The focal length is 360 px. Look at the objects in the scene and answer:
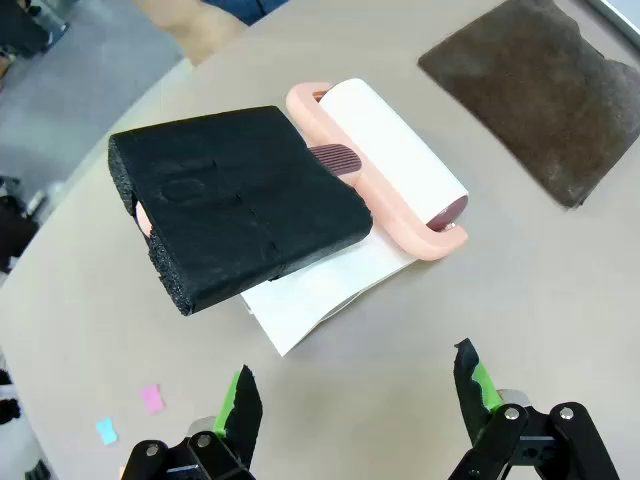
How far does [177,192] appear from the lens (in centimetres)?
12.1

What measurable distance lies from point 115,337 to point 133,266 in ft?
0.21

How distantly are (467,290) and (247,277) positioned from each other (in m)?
0.17

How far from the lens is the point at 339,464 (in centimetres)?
22.2

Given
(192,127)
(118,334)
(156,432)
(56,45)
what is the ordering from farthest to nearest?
(56,45), (118,334), (156,432), (192,127)

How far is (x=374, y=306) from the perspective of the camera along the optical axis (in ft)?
0.78

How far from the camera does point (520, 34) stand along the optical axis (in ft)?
0.78

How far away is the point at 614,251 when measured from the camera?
0.21 m

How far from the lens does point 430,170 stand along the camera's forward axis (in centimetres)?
19.1

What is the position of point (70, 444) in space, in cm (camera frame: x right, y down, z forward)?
(-25.3, 20.2, 26.6)

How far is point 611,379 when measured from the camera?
0.631 feet

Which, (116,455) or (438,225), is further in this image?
(116,455)

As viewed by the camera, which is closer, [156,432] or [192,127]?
[192,127]

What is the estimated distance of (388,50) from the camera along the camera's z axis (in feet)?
0.88

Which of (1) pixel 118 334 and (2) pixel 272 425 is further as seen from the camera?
(1) pixel 118 334

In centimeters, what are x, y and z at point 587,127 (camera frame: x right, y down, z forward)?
(20.8, -9.2, 21.7)

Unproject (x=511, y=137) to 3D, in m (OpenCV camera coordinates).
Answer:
(0.140, -0.079, 0.232)

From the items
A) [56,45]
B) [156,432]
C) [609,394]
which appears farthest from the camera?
[56,45]

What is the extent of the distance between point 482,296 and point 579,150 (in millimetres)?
136

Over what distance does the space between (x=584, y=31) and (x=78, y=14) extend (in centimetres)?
259.9

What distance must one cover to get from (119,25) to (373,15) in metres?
1.94

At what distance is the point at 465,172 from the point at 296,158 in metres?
0.14

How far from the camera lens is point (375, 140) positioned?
0.653 ft
